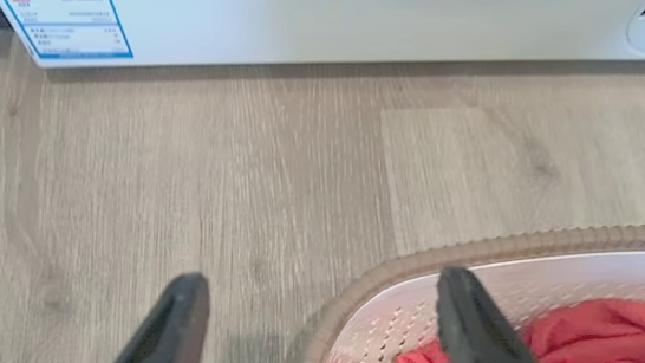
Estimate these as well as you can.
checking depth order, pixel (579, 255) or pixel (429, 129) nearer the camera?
Pixel (579, 255)
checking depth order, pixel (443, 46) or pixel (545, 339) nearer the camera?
Pixel (545, 339)
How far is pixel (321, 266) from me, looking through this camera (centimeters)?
41.1 cm
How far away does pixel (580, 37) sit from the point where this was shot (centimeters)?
43.4 cm
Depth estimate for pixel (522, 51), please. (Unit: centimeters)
44.9 cm
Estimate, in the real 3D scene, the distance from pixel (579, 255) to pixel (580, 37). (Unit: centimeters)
22.8 cm
